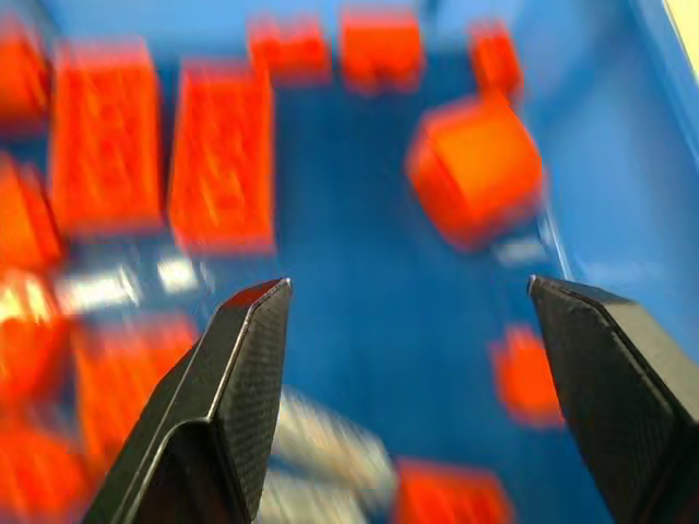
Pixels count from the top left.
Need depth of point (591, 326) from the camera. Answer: 0.074 m.
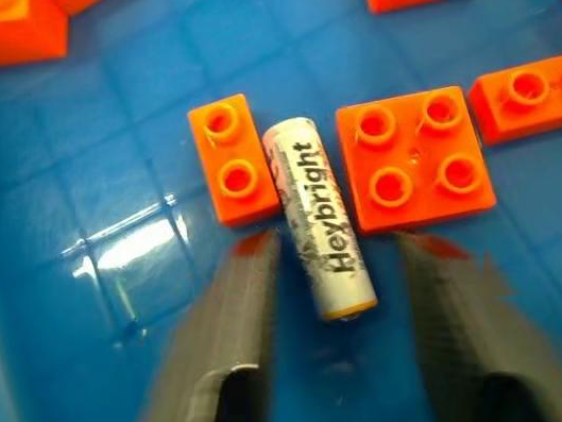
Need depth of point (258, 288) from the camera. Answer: 0.072 m.
